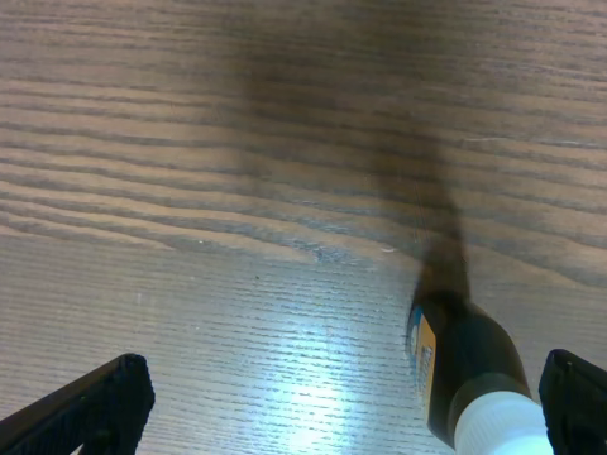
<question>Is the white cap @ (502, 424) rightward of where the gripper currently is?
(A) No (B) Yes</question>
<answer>B</answer>
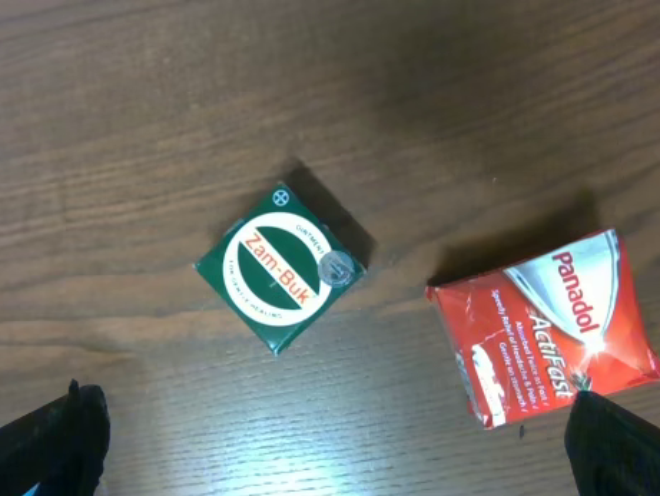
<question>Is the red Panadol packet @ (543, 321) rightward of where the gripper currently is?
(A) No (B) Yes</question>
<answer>B</answer>
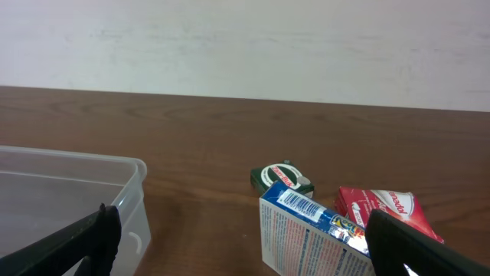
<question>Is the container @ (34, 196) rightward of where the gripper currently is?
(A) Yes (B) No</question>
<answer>B</answer>
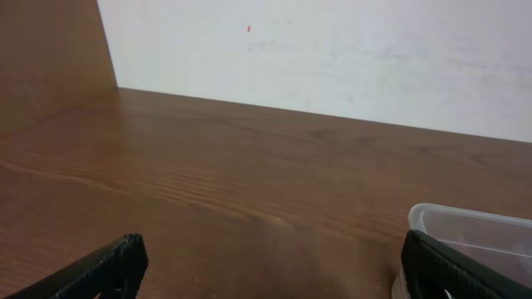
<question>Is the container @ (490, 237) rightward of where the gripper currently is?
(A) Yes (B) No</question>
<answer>A</answer>
